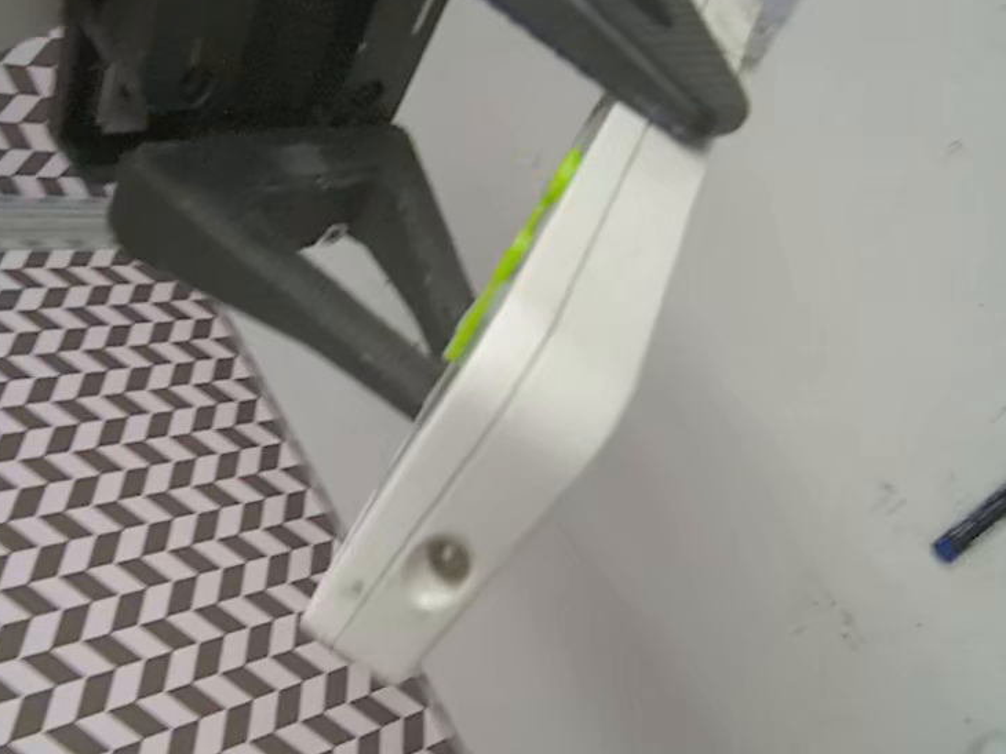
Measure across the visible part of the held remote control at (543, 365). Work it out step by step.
True size ≈ 7.8 cm
Edge pixels: (376, 672), (668, 136)
Size in the image = √((668 − 376)² + (672 − 136)²) = 610 px
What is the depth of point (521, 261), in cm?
11.5
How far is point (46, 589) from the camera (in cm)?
60.5
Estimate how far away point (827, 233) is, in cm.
40.7
